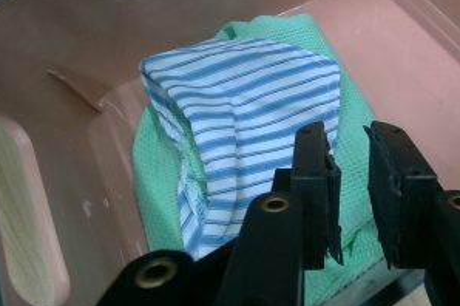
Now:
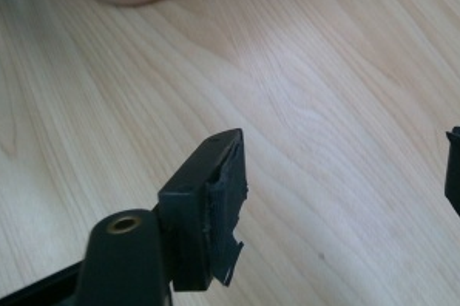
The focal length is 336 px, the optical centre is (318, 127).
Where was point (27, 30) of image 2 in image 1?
out of view
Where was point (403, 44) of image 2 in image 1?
out of view
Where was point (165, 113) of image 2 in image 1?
out of view
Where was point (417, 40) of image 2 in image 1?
out of view
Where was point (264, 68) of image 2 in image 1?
out of view
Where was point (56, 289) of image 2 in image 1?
on the gripper
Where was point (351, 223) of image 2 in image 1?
out of view
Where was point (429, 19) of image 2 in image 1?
out of view
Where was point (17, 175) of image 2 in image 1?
out of view
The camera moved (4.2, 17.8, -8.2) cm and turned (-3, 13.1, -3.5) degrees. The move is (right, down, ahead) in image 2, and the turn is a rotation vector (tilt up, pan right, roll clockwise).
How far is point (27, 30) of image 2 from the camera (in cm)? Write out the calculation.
Same point in image 1: out of view, so can't triangulate
Depth by eye ≈ 20.3 cm
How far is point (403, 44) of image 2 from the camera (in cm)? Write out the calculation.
Same point in image 1: out of view, so can't triangulate
Depth by eye ≈ 27.3 cm
